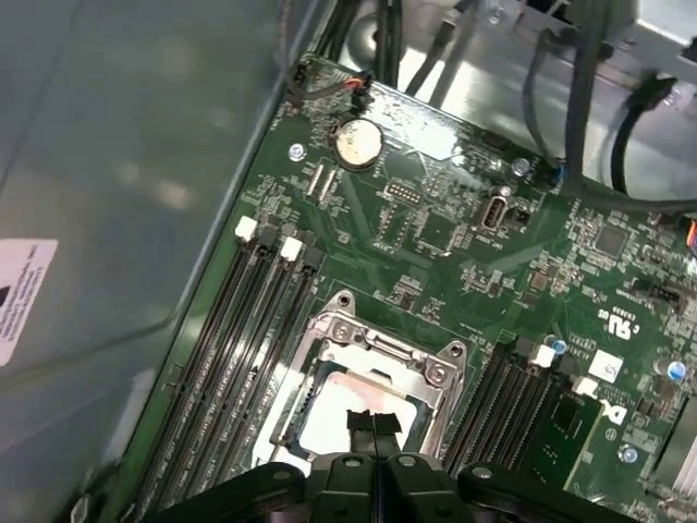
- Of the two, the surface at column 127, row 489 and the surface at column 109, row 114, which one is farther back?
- the surface at column 127, row 489
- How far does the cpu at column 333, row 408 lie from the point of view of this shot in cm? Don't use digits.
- nineteen centimetres
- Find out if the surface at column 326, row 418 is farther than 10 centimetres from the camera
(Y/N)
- Y
